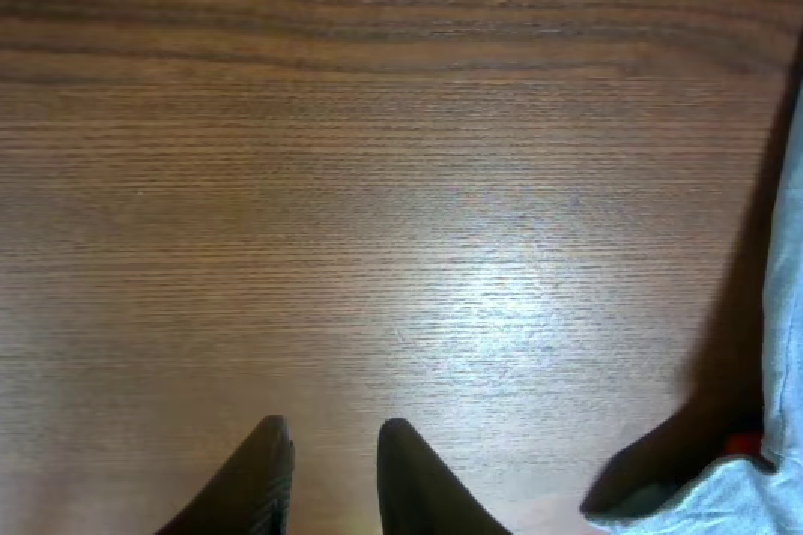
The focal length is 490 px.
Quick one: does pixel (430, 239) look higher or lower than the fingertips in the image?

Higher.

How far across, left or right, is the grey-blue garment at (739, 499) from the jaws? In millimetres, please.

Right 199 millimetres.

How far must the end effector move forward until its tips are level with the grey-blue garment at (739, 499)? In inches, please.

3.8 inches.

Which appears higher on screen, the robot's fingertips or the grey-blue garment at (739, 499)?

The robot's fingertips.

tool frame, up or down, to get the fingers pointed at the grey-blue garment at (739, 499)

Down.

